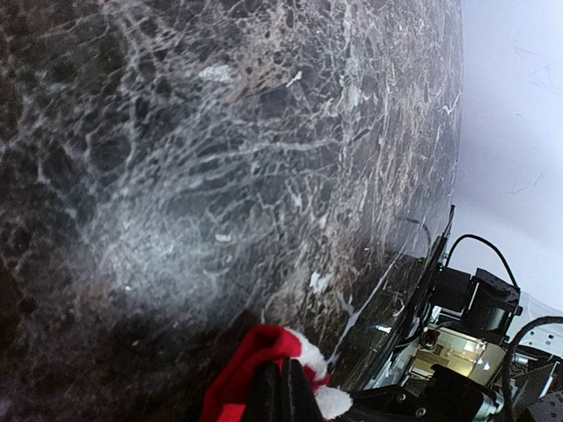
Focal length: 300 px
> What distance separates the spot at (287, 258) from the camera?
Around 10.2 cm.
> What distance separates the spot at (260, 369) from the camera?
Around 8.0 cm.
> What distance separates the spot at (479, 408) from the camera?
Around 11.7 cm.
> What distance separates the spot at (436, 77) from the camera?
Around 22.8 cm.
